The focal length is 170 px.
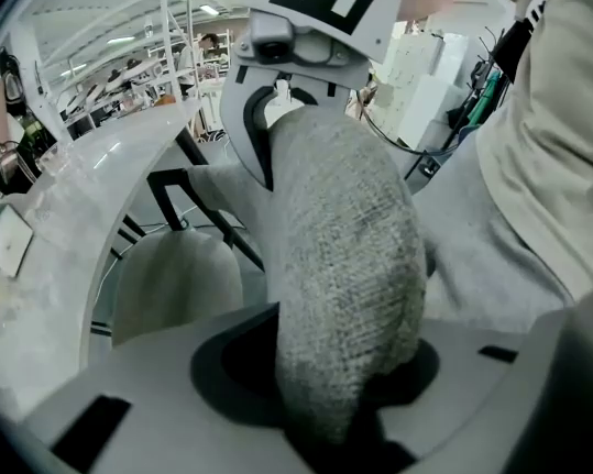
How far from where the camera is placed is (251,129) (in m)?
0.129

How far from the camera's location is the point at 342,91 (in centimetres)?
10.5

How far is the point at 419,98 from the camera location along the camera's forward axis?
1354mm

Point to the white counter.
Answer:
(130,150)

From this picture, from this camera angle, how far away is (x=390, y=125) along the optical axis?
205.5 cm

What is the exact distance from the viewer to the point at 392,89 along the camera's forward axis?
1.739 m

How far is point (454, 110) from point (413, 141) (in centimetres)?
68.5

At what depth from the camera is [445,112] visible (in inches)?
46.40

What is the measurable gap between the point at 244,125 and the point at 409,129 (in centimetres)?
262.8

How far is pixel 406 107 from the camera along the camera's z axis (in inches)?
63.40

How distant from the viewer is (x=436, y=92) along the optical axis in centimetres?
110.7

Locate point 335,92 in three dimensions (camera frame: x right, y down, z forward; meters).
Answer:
(0.030, -0.121, 0.107)

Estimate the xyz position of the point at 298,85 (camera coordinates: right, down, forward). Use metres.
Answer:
(-0.001, -0.126, 0.106)
